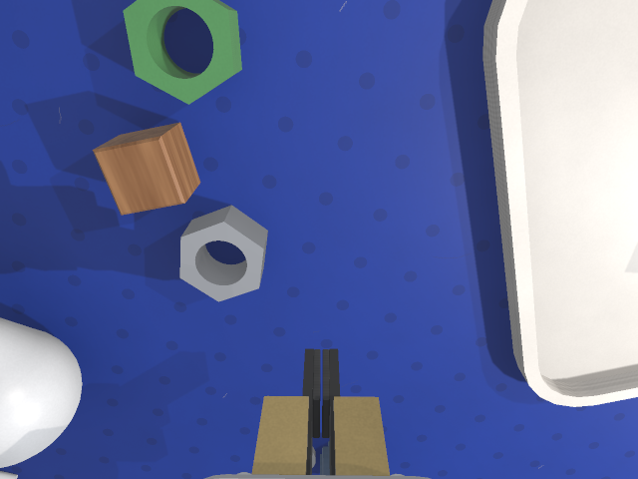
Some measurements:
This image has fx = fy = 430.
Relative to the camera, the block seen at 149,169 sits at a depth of 15cm.
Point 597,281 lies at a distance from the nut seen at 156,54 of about 20cm.
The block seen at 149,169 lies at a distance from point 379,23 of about 9cm.
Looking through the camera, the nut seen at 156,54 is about 14cm away.
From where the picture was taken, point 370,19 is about 15cm away.
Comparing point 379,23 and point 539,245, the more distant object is point 539,245.
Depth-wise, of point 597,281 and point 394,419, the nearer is point 597,281.
